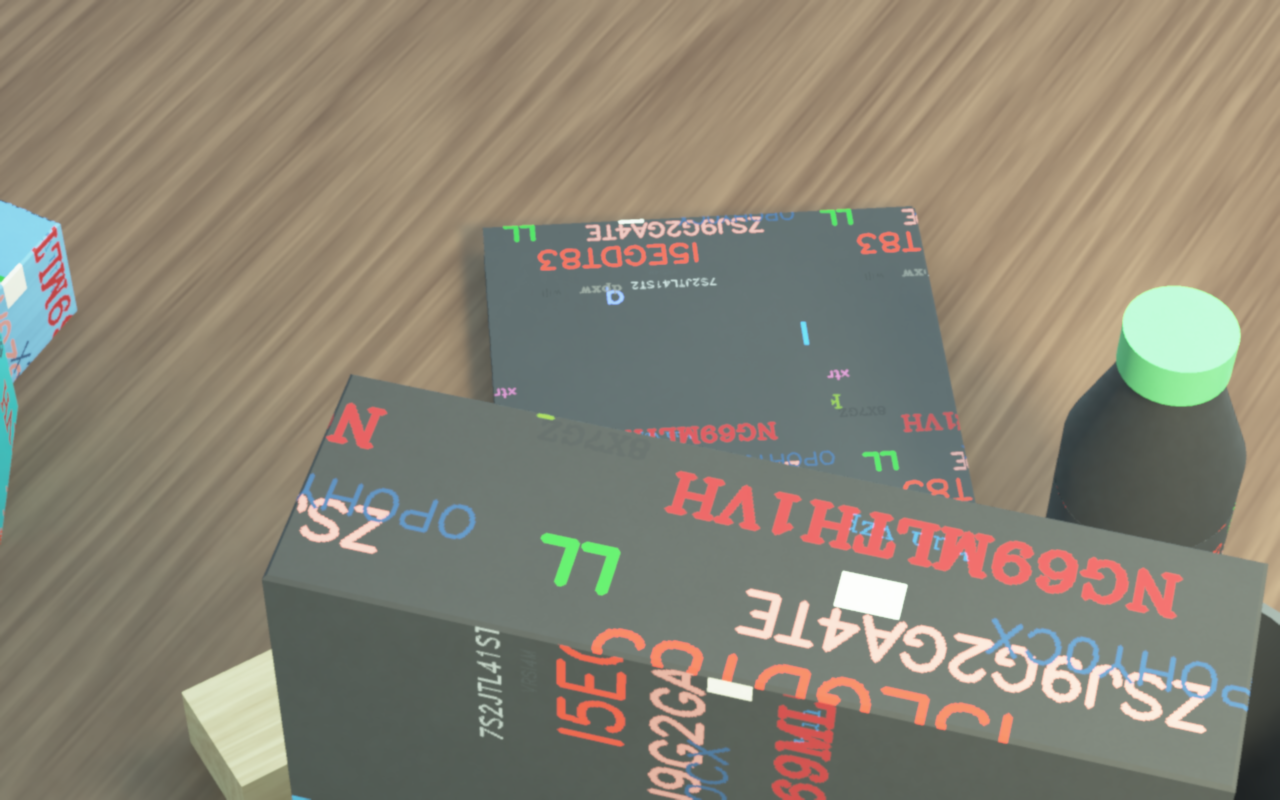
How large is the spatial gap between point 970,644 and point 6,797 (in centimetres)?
39.8

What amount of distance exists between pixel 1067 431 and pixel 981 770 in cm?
27.8

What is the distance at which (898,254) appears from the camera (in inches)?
37.51

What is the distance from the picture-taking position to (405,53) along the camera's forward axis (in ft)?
3.392

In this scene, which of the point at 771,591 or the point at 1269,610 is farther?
the point at 1269,610

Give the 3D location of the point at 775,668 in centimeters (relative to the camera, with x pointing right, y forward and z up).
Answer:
(2.4, 51.4, -4.8)

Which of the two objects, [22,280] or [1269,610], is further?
[22,280]

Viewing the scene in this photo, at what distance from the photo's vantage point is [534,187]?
99.1 centimetres

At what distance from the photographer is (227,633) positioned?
2.842 feet

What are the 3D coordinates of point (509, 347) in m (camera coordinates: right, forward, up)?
(-0.042, 0.923, 0.017)

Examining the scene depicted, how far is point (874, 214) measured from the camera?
0.965 metres

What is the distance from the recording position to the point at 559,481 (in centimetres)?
54.1

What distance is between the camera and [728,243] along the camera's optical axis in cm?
95.5

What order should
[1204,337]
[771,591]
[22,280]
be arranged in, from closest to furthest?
[771,591]
[1204,337]
[22,280]

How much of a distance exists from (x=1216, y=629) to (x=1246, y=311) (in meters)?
0.453

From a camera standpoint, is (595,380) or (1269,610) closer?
(1269,610)

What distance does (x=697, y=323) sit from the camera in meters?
0.931

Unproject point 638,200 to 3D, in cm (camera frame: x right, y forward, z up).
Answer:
(-0.1, 98.7, 6.8)

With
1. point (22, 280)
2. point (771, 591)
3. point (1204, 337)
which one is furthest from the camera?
point (22, 280)

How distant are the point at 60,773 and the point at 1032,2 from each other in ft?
1.503

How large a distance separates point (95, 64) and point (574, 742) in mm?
552

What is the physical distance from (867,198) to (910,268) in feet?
0.163

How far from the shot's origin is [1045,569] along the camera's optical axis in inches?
20.82
